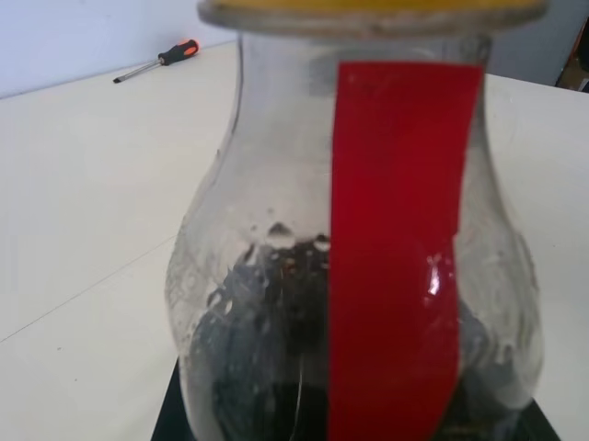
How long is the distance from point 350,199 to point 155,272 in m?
0.16

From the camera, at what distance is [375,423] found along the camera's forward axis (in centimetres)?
6.0

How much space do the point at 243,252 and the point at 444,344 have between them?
71 millimetres

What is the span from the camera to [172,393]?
0.213ft

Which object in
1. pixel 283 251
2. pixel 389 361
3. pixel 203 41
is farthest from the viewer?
pixel 203 41

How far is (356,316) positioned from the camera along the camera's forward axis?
8.5cm

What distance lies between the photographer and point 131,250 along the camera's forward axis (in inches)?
9.48

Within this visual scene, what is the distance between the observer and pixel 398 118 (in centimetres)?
13.0

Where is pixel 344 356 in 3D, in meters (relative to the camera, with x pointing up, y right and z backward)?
(-0.026, 0.010, -0.070)

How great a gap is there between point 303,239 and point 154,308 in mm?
126

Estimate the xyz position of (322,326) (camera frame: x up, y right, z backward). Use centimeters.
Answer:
(-2.4, 0.7, -8.1)

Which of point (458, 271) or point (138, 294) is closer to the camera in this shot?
point (458, 271)

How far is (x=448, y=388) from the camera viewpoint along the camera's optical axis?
0.199 ft

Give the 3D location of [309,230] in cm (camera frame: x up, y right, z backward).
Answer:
(-0.3, 0.5, -12.1)

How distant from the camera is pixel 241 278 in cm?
10.3

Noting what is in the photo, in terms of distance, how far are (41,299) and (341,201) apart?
7.49 inches

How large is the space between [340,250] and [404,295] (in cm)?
2.2

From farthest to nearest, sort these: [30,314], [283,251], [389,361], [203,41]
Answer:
[203,41] → [30,314] → [283,251] → [389,361]

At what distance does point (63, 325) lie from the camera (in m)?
0.19

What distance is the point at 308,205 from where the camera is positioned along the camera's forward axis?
13.0 cm

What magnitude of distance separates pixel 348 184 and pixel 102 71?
583mm

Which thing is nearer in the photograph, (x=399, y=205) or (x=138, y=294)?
(x=399, y=205)

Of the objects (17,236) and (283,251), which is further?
(17,236)
